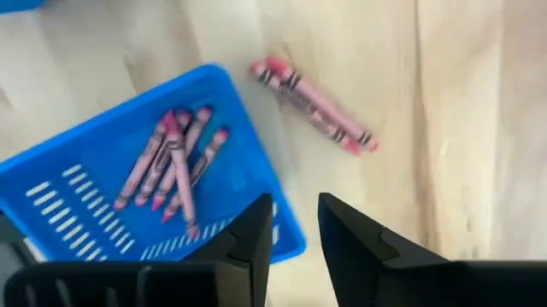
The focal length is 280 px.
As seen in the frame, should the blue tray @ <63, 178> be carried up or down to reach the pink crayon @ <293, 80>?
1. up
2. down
1
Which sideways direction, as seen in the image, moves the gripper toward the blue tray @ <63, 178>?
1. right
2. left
2
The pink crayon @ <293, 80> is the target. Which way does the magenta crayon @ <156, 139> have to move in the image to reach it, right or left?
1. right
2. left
1
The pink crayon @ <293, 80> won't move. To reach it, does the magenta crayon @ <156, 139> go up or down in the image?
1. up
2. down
1
